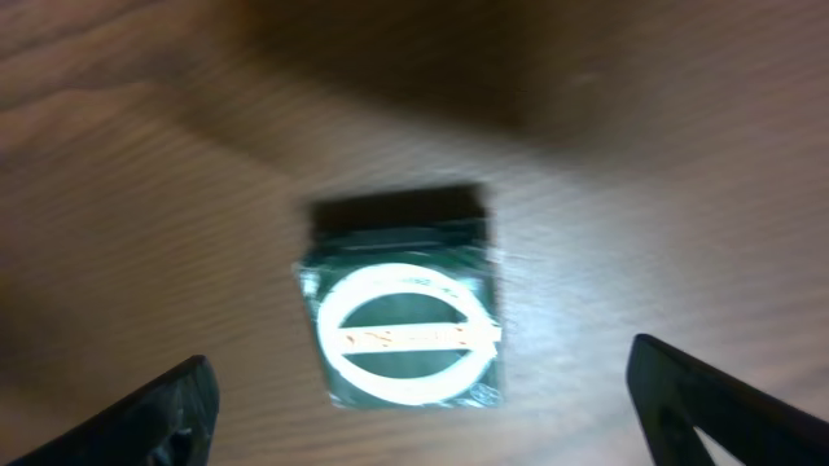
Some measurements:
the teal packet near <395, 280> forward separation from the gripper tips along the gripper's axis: 0.042 m.
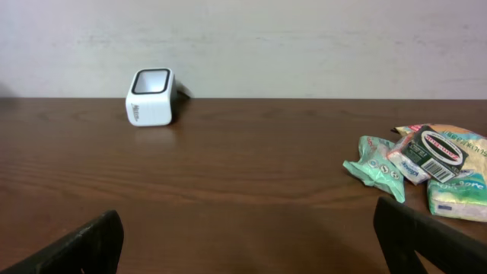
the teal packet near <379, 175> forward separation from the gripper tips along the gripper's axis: 0.204 m.
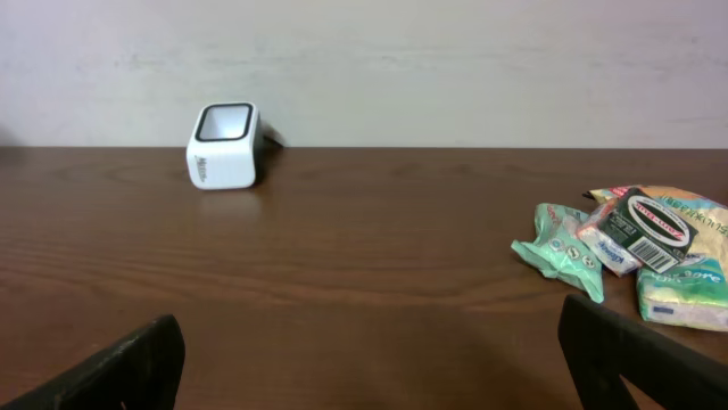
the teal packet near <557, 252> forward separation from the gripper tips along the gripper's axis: 0.214 m.
